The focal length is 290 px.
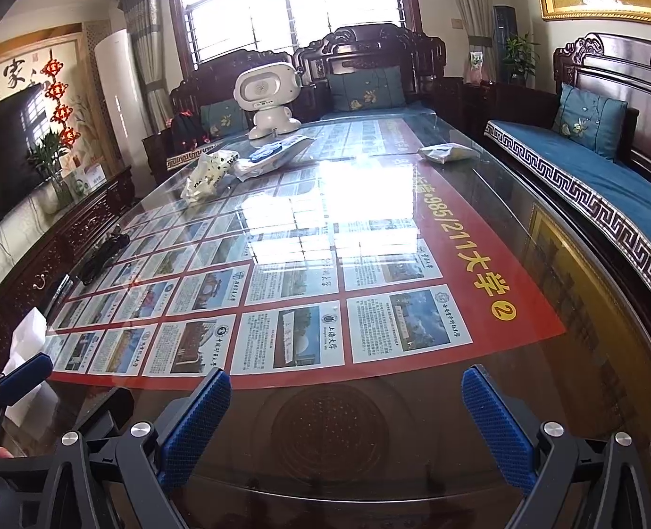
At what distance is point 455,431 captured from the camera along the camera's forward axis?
14.8 cm

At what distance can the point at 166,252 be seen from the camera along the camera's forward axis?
0.413m

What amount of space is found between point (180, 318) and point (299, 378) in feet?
0.527

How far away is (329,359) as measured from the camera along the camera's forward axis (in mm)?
216

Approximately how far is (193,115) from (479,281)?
2.265 m

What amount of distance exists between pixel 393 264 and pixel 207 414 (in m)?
0.242

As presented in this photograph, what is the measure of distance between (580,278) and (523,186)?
24.5cm

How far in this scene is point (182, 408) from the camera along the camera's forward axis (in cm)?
7.8

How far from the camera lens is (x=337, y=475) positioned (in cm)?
14.2

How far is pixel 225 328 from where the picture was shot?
0.858 ft

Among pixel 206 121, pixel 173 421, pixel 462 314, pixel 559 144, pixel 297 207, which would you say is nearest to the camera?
pixel 173 421

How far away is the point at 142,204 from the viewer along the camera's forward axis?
2.306 feet

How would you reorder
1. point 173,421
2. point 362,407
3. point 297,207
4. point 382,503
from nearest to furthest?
point 173,421 → point 382,503 → point 362,407 → point 297,207

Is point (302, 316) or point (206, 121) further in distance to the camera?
point (206, 121)

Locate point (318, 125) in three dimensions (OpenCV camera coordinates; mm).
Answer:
(-35, -547, 1047)

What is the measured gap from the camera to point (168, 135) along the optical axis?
1.701m

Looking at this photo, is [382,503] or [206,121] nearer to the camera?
[382,503]

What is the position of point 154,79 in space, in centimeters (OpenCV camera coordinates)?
(-149.9, -162.4, 180.2)

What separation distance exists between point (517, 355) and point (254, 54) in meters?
2.379

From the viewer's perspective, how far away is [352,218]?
38.5cm

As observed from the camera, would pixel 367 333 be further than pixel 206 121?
No

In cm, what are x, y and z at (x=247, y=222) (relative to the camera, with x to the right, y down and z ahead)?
(-12.0, -6.5, 43.2)

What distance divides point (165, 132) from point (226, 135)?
1.541 ft
